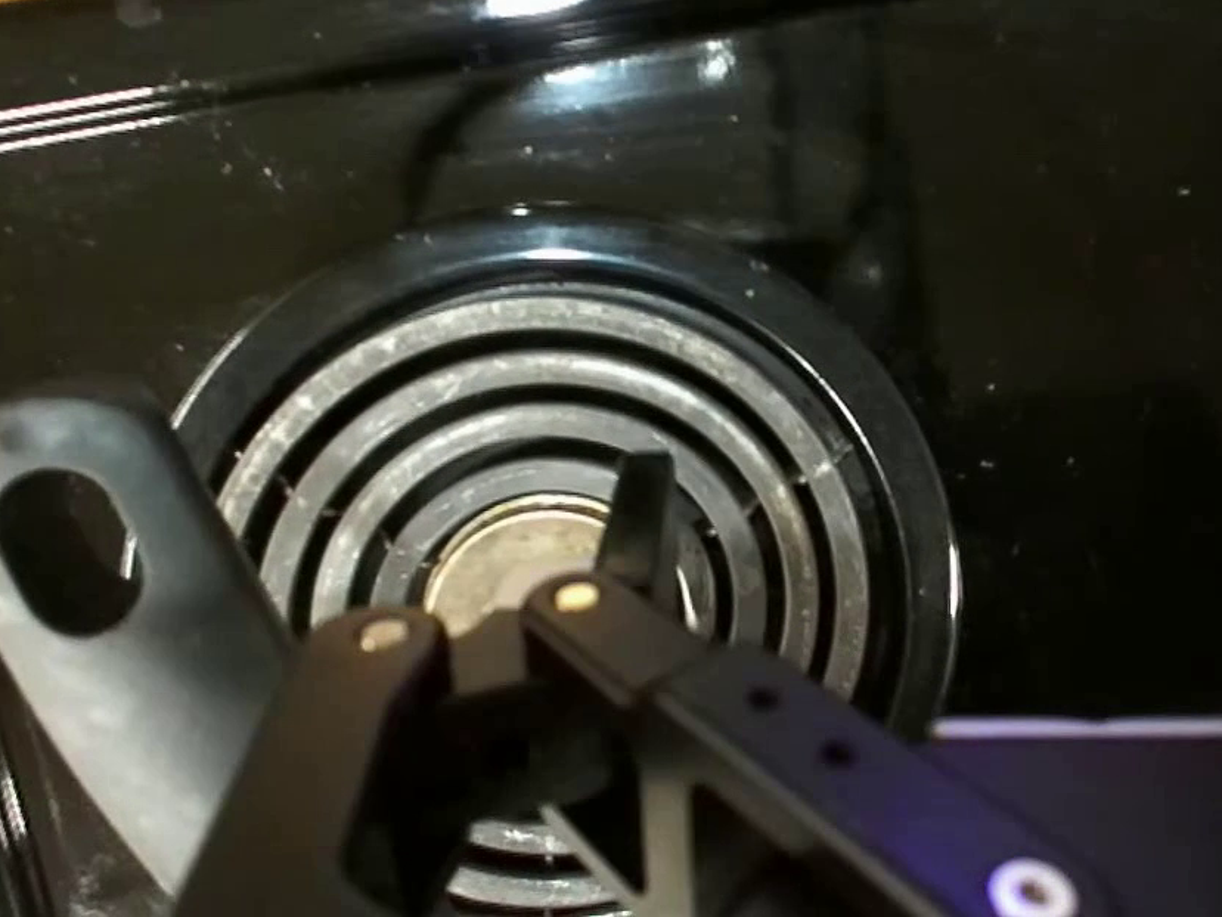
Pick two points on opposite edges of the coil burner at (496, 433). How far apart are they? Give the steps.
Physical span: about 16.7 cm
Edge pixels: (197, 386), (942, 505)
Apparent span = sqrt((942 - 197)^2 + (505 - 386)^2) = 754 px
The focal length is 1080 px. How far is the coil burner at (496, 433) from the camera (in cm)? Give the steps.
Depth = focal length * physical span / apparent span = 1080 * 16.7 / 754 = 23.9 cm
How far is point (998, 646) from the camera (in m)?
0.263
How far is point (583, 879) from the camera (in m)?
0.245
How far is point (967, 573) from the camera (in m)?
0.260
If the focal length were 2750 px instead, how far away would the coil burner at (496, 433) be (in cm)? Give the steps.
Depth = focal length * physical span / apparent span = 2750 * 16.7 / 754 = 60.9 cm
